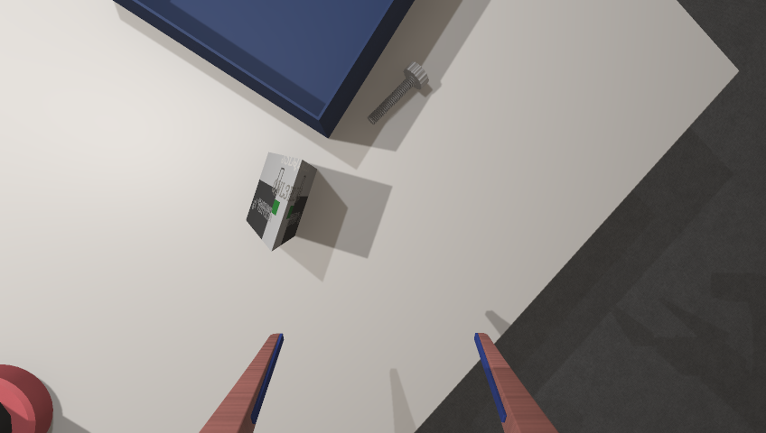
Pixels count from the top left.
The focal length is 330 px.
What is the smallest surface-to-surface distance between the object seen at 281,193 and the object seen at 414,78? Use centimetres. 7 cm
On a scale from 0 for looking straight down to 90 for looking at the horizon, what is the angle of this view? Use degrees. 6 degrees
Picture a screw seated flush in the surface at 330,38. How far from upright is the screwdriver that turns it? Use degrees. 0 degrees
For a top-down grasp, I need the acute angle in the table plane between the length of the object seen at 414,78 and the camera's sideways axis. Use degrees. 45 degrees
